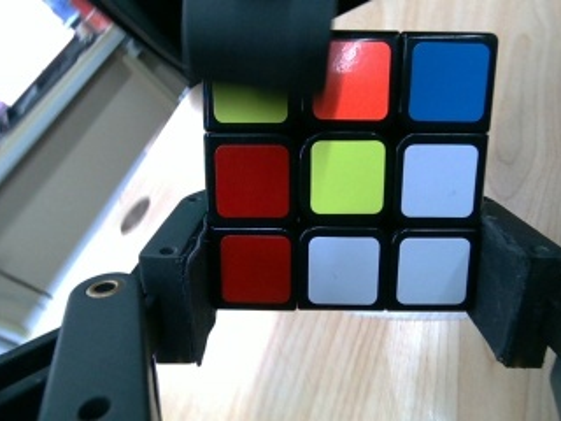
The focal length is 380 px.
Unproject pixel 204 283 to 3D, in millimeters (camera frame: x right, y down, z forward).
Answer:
(-16, 15, 82)

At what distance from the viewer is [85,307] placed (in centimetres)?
6.4

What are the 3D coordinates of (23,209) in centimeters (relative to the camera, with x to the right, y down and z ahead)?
(-92.4, -0.3, 139.6)

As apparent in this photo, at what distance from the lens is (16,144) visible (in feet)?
4.60

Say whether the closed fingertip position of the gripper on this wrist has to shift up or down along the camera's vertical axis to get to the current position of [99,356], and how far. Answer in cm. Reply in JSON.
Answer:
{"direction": "down", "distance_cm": 1.9}

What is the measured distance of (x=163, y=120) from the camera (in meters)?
1.88

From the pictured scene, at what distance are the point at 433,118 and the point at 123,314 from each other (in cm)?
6.9

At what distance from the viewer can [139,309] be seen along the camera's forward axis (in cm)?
6.4

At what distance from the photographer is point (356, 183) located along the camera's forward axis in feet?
0.26

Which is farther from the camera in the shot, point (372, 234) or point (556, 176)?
point (556, 176)

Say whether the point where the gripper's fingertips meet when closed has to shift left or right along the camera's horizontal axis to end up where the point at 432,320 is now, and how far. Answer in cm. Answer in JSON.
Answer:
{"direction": "right", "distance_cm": 5.2}

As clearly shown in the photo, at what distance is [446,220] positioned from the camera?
8.1 cm

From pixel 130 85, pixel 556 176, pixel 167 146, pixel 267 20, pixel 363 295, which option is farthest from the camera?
pixel 130 85

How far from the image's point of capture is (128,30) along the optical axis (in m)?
1.39

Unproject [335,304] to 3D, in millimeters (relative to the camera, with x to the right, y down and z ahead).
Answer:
(13, 21, 86)

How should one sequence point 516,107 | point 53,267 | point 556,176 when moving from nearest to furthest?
point 556,176 → point 516,107 → point 53,267

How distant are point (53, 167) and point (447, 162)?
1.68 metres

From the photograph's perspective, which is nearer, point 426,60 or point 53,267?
point 426,60

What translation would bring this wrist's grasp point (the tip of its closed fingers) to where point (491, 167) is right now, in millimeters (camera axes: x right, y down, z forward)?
(94, -24, 78)

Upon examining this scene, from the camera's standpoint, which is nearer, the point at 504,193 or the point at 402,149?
the point at 402,149

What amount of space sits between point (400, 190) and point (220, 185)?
0.04 meters

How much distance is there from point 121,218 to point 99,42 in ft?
4.99

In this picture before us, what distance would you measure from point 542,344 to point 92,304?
3.27 inches

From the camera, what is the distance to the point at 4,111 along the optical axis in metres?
1.69

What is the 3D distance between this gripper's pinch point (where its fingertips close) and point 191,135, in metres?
0.41

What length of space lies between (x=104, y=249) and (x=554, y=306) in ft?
1.49

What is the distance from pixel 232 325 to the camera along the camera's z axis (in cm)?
23.9
